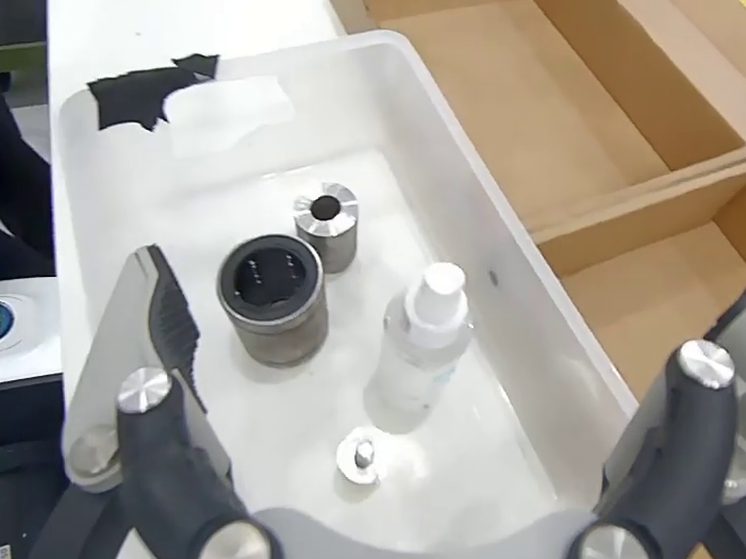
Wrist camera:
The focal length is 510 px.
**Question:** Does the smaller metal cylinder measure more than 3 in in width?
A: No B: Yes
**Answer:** A

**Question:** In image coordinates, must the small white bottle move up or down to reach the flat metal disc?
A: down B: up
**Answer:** A

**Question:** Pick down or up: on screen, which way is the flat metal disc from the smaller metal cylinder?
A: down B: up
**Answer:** A

